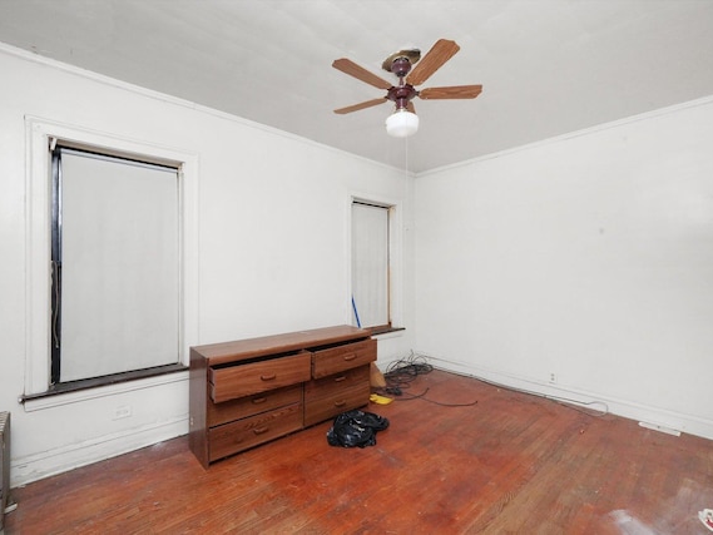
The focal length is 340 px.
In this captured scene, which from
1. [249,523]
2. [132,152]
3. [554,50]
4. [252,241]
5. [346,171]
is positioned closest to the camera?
[249,523]

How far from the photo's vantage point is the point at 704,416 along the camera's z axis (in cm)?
262

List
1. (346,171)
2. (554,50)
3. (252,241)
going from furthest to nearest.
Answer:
(346,171) > (252,241) > (554,50)

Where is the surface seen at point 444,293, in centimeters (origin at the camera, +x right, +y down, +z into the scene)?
(114, 34, 437)

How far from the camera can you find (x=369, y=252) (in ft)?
13.9

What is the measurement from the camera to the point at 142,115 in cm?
249

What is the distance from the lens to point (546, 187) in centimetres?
347

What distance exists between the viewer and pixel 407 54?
6.39ft

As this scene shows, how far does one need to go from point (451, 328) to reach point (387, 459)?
7.45ft

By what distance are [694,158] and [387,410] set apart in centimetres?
329

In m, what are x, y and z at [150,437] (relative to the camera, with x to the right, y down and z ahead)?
(-1.53, 1.27, 2.50)

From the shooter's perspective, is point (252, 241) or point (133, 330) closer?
point (133, 330)

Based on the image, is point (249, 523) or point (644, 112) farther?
point (644, 112)

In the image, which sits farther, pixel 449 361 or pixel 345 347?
pixel 449 361

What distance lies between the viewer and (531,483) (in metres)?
2.07

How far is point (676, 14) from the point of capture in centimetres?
175

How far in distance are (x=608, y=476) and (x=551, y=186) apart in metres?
2.56

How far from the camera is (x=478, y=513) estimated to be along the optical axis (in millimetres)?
1816

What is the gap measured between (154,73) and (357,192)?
7.26 ft

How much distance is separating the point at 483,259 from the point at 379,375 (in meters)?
1.81

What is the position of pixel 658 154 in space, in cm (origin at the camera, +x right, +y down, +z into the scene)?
(254, -95, 282)

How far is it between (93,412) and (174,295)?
939 millimetres

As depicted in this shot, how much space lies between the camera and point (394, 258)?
4.44 meters
